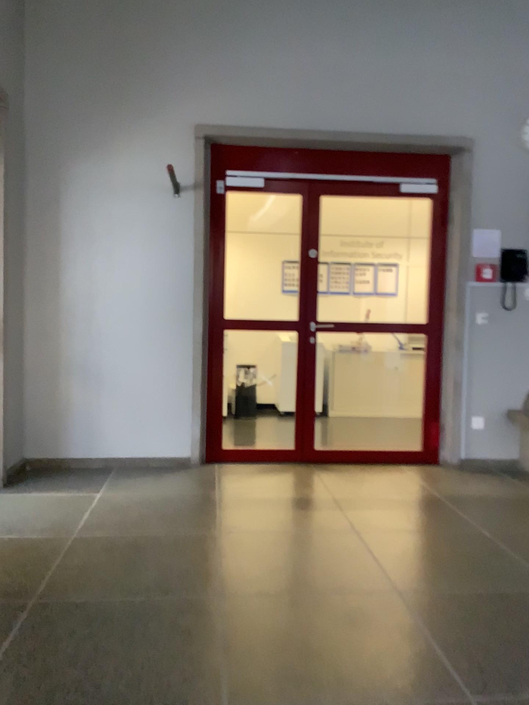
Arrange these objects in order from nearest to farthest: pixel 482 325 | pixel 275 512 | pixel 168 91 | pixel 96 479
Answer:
pixel 275 512
pixel 96 479
pixel 168 91
pixel 482 325

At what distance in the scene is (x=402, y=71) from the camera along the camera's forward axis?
430cm

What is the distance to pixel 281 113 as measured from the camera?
4.24 m

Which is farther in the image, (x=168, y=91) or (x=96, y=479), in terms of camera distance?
(x=168, y=91)

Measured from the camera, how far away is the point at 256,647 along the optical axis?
193 centimetres

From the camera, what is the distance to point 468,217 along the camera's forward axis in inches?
174

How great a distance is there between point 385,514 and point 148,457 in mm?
1839

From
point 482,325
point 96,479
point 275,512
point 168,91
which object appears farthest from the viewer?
point 482,325

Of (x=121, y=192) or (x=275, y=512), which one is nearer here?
(x=275, y=512)

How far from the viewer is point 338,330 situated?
4414 millimetres

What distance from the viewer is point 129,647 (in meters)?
1.91

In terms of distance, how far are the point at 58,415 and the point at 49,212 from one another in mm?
1457

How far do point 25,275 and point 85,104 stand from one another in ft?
4.21

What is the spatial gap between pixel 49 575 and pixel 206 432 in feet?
6.46

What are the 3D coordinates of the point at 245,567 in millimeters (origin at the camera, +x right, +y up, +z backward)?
(-80, -974, -2541)

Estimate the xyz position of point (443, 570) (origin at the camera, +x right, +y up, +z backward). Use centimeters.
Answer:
(79, -99, -256)

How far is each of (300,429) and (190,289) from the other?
136 centimetres

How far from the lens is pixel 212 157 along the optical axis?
4.23 metres

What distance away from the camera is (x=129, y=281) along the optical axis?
4.20m

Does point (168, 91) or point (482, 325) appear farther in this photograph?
point (482, 325)

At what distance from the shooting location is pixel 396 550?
9.06 feet

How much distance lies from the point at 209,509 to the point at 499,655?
5.80 feet

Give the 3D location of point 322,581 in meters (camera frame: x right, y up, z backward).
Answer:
(0.25, -0.99, -2.43)
